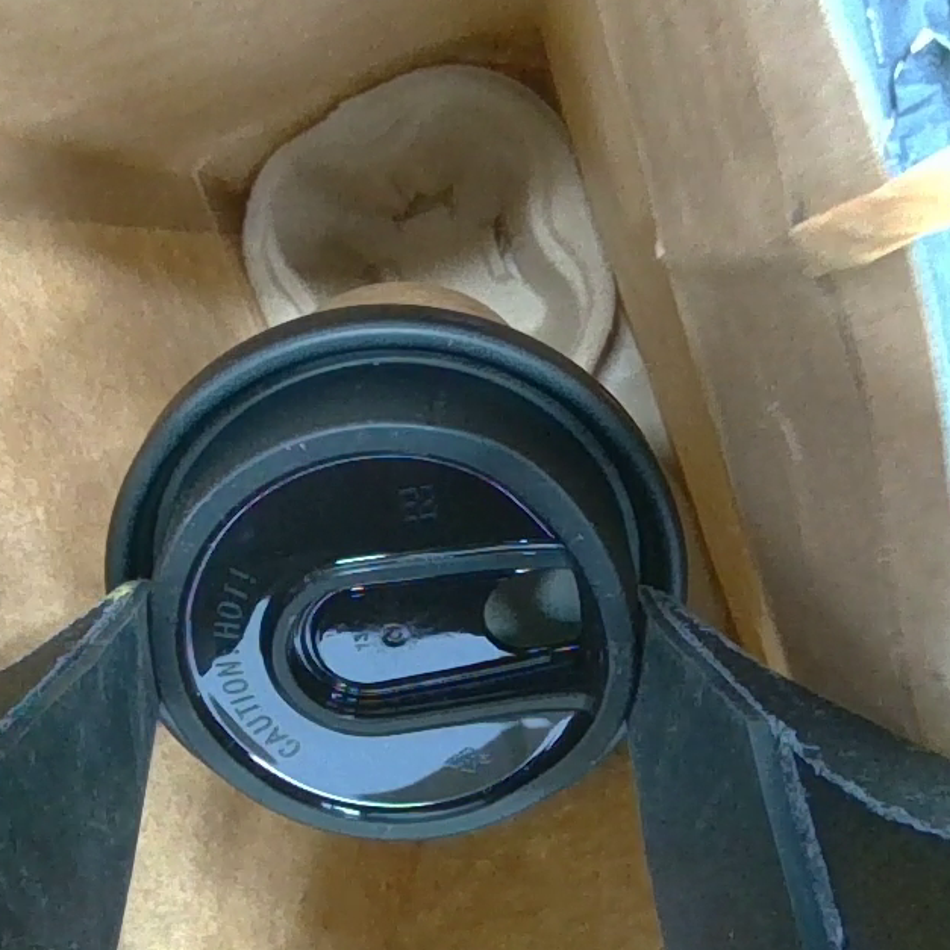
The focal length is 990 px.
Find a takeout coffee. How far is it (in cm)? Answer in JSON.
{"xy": [399, 544], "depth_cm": 13.2}
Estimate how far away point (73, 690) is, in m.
0.11
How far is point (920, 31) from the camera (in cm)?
29.3
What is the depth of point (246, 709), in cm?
14.0
